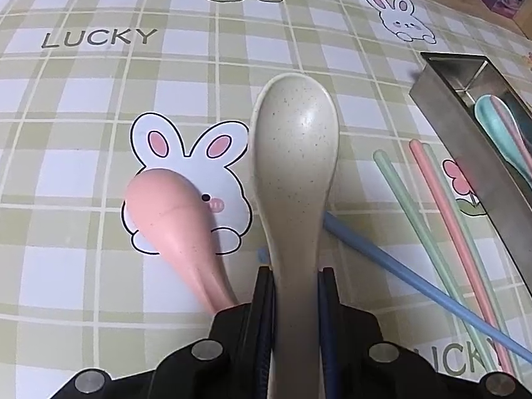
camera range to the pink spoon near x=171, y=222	181 millimetres
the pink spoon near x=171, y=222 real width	34 millimetres
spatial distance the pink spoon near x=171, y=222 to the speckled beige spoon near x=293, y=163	77 millimetres
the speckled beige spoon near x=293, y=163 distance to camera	141 millimetres
